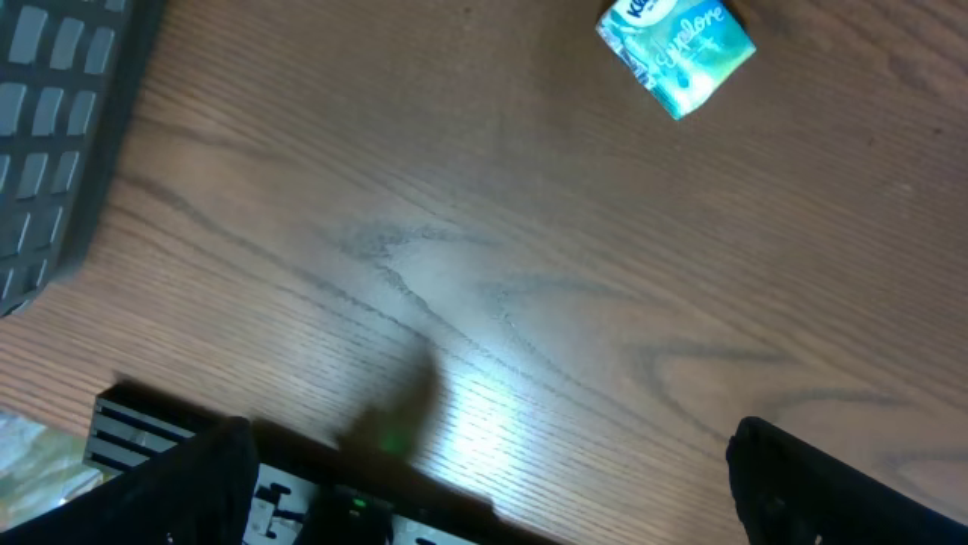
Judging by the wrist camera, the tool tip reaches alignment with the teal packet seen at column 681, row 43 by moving up.
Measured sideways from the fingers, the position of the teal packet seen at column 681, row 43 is 4.2 inches to the right.
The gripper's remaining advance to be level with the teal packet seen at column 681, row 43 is 8.9 inches.
